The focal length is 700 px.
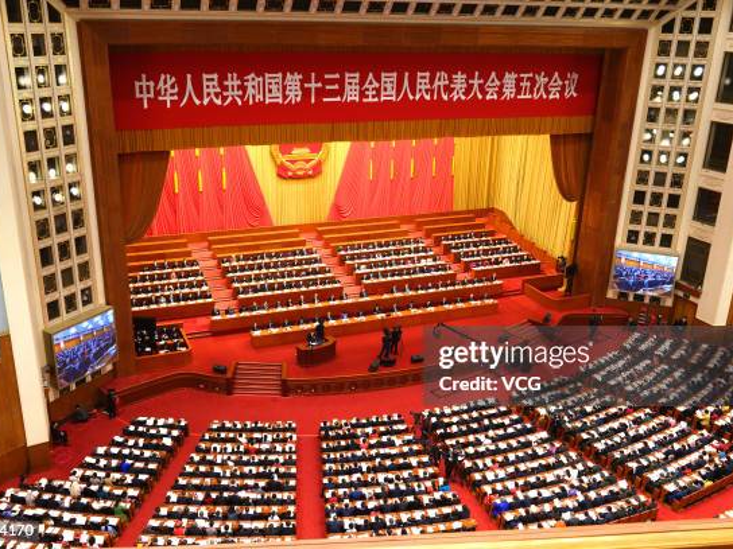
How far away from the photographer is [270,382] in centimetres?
1558

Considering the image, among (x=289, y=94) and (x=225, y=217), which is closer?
(x=289, y=94)

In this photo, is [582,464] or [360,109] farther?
[360,109]

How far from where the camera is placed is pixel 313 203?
940 inches

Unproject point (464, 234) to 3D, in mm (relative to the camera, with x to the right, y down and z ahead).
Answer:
(3247, -1324, 23386)

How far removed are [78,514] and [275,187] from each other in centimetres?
1445

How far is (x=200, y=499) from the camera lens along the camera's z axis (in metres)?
10.9

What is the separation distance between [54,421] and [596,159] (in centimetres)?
1424

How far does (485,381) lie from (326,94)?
10.1 meters

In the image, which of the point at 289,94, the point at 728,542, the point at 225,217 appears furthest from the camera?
the point at 225,217

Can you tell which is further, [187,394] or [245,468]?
[187,394]

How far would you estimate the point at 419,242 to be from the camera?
22.3 meters

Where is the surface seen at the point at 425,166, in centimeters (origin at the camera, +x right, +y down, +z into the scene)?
(206, -382, 2468)

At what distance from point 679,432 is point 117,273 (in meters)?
11.5

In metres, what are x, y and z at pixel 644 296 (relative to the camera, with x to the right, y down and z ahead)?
(7.29, 0.58, 18.55)

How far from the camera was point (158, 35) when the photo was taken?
13357 mm

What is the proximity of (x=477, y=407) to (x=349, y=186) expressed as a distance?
11.5 meters

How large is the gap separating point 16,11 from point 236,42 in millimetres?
4011

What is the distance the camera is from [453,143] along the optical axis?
81.1 ft

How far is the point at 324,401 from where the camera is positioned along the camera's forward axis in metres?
15.2

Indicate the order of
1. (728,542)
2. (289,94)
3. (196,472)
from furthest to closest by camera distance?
(289,94), (196,472), (728,542)

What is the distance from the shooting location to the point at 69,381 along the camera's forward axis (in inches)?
524

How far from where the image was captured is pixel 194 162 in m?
21.8
